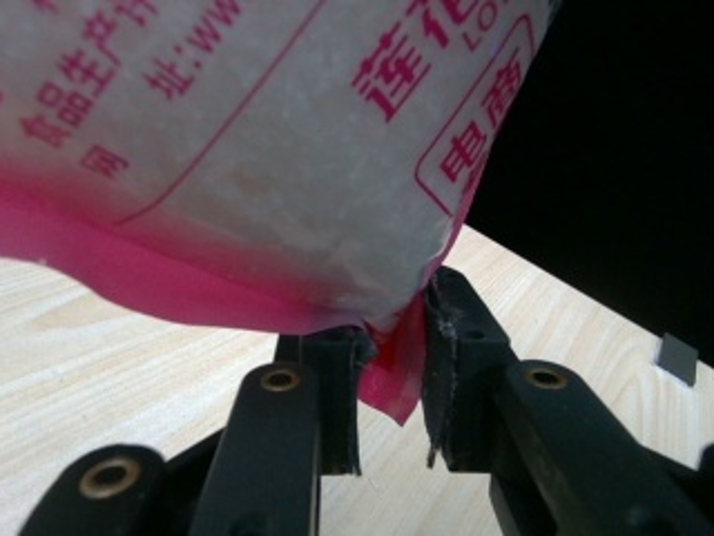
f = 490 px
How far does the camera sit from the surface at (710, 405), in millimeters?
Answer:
253mm.
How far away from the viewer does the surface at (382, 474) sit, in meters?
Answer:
0.161m.
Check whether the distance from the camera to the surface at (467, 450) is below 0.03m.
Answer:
No.
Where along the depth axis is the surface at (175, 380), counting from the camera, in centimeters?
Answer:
16.4cm.
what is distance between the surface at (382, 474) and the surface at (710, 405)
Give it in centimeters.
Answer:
19.7cm.
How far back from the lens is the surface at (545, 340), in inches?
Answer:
10.1in.
